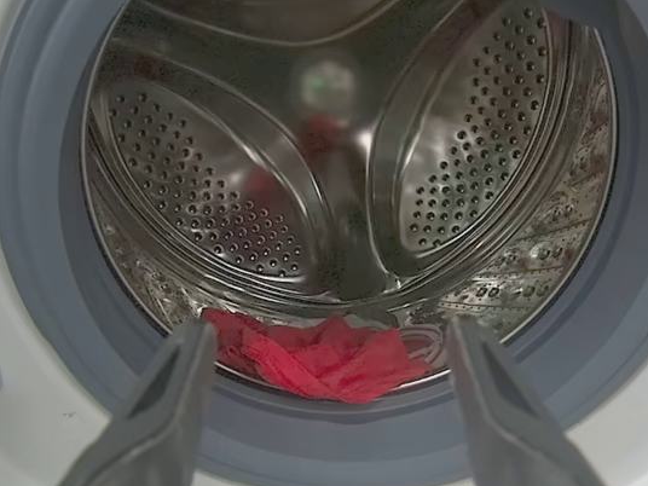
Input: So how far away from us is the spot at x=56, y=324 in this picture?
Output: 11.8 in.
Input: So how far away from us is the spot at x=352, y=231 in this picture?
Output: 27.2 in.
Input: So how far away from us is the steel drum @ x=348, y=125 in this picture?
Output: 25.2 in.
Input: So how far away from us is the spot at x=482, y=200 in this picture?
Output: 27.3 in.
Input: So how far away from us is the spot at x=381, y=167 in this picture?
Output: 26.0 in.
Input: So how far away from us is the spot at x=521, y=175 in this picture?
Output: 26.6 in.
